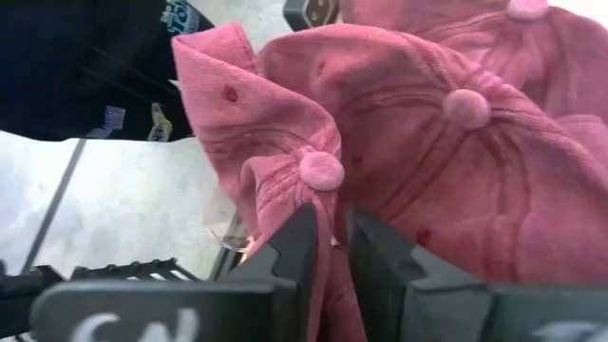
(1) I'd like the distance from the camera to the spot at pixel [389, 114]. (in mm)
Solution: 125 millimetres
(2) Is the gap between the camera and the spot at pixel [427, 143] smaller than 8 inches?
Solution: yes
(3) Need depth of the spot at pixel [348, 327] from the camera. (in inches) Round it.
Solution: 4 inches
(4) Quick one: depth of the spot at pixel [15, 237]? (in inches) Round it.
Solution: 73 inches
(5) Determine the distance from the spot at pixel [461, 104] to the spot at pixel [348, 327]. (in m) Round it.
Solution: 0.09 metres
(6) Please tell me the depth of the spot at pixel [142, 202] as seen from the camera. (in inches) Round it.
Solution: 61 inches
